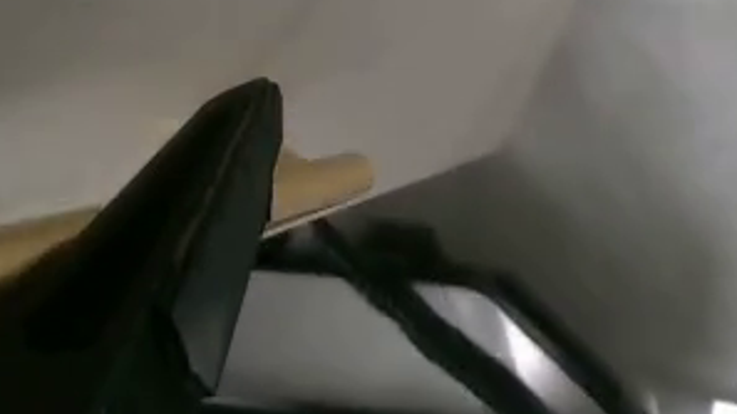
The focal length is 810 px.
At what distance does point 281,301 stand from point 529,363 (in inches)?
6.60

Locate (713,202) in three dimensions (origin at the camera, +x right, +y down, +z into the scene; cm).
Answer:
(30.4, -0.2, 68.5)

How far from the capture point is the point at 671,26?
678 mm

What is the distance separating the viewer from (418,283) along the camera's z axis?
0.543 metres

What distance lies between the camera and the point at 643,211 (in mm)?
708

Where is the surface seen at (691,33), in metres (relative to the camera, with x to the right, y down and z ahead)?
(0.283, -0.152, 0.673)

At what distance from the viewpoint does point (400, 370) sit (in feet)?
1.808

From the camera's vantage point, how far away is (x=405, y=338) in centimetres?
54.1

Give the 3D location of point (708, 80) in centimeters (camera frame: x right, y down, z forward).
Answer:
(29.8, -11.0, 67.2)

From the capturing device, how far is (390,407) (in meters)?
0.562

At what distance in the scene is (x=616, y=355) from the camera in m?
0.740

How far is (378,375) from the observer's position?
1.828ft

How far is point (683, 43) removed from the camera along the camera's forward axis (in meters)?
0.676
